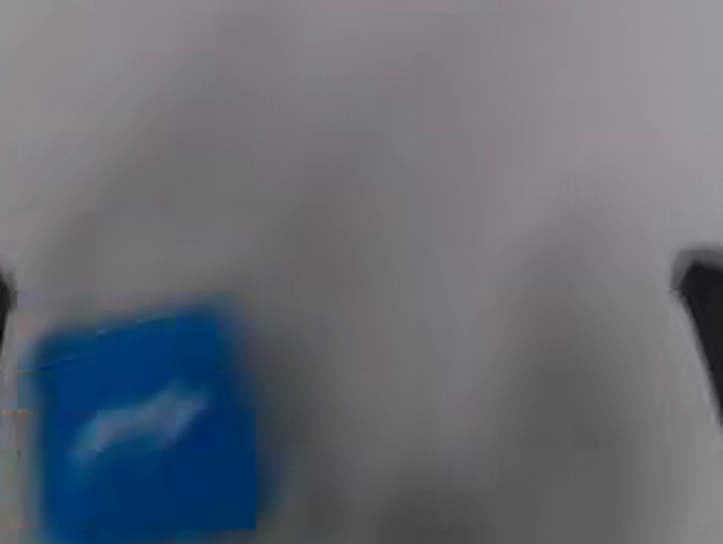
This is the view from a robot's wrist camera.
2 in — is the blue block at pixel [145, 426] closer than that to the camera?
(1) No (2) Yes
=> (1)
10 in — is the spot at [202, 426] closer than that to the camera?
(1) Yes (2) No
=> (1)
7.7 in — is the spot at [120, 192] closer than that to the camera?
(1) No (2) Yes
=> (2)
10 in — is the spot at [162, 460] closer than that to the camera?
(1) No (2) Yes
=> (2)
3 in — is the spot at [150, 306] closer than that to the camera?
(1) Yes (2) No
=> (2)
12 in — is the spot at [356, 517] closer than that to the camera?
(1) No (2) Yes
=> (2)
